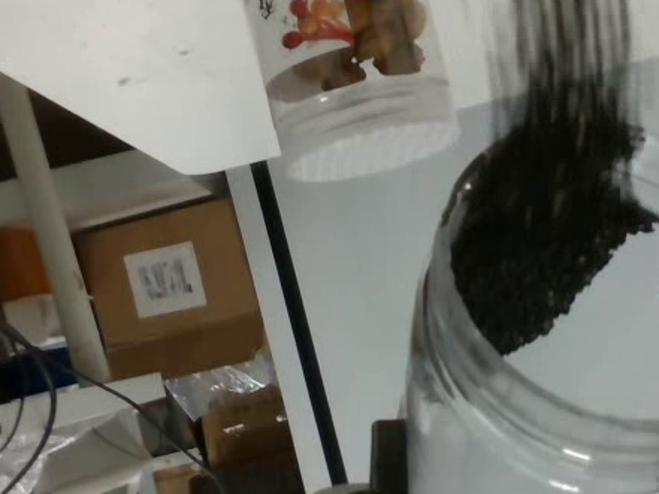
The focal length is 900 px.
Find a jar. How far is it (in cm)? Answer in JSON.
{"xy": [350, 58], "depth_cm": 29.4}
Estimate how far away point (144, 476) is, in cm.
271.2
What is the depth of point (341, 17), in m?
0.294
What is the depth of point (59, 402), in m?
0.985
